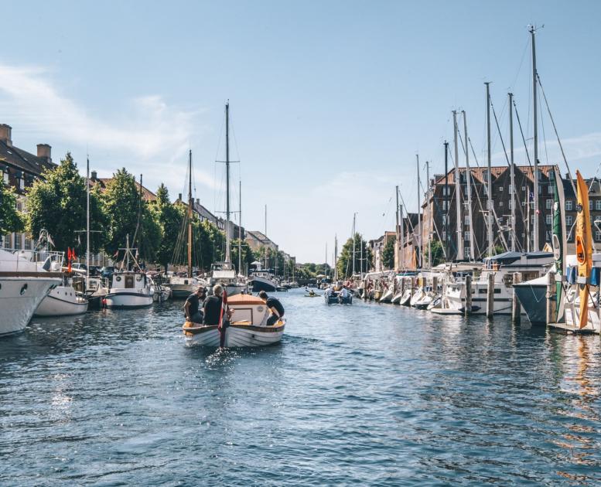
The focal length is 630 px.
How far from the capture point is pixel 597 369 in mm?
22375

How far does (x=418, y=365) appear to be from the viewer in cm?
2372

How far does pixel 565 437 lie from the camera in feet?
43.7

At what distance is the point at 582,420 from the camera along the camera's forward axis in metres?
14.7

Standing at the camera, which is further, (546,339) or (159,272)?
(159,272)

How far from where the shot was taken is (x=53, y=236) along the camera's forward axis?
2452 inches

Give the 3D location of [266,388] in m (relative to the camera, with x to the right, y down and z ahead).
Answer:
(-0.99, 4.21, 18.36)

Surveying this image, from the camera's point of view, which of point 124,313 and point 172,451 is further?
point 124,313

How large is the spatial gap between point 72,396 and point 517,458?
1145cm

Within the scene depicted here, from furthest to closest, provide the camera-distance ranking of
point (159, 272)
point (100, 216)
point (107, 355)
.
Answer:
1. point (159, 272)
2. point (100, 216)
3. point (107, 355)

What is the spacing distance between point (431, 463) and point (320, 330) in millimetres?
28248

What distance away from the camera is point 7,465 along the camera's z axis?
11.1 m

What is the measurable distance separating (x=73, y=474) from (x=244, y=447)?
3.20m

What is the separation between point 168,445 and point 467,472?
5659mm

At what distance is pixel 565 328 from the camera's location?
34.2m

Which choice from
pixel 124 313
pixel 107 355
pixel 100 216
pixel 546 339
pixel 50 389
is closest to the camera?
pixel 50 389

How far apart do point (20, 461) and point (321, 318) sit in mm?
41091

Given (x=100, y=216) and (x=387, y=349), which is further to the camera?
(x=100, y=216)

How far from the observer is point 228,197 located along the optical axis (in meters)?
66.6

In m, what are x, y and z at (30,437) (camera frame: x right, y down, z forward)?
(-5.52, 3.97, 12.95)

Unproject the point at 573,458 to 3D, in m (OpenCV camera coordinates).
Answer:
(5.12, 4.03, 11.88)

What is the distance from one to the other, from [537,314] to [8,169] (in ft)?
203

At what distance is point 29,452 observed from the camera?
11883 millimetres
